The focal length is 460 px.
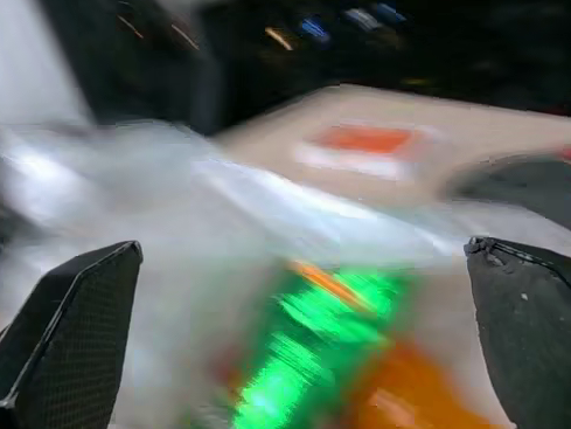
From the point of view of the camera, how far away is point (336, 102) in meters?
0.830

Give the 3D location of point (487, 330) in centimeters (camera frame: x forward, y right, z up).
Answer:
(9.3, 4.0, -2.3)

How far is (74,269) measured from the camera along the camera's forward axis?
0.248 ft

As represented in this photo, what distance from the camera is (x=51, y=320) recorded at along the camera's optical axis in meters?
0.062

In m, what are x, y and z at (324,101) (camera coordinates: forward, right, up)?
(0.845, 0.069, 0.206)

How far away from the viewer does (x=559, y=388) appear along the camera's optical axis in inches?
2.77

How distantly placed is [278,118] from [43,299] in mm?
791

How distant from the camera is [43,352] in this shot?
0.191 ft

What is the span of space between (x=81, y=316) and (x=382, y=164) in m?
0.514

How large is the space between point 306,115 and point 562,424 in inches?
30.70

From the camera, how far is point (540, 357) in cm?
7.5

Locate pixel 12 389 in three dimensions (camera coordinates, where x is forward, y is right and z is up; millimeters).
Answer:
(53, -33, -21)

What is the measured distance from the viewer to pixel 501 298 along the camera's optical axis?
0.288 feet

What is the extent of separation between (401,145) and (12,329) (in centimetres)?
53.5

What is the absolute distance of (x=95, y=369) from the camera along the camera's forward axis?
0.238ft

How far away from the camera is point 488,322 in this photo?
93 mm

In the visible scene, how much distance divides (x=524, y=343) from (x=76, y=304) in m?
0.073
